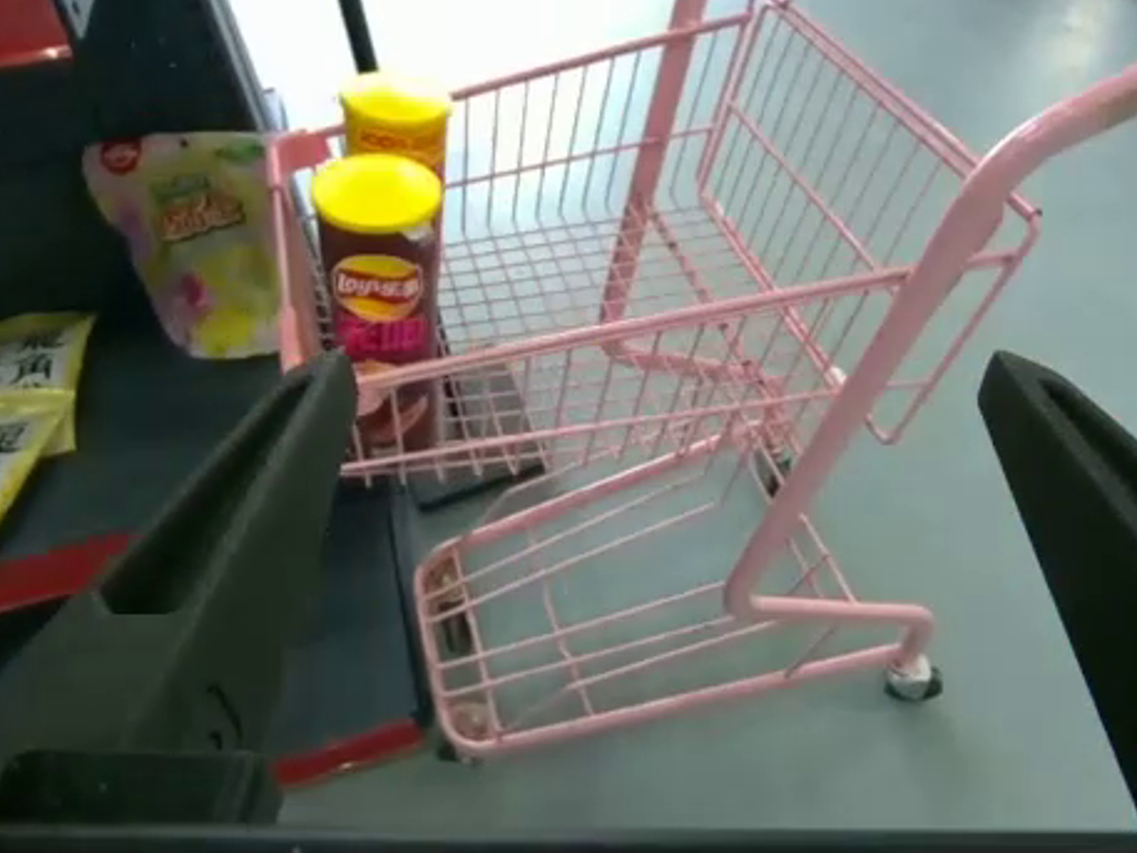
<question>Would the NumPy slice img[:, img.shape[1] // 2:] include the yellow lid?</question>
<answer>no</answer>
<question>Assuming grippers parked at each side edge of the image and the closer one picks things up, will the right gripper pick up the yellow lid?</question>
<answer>no</answer>
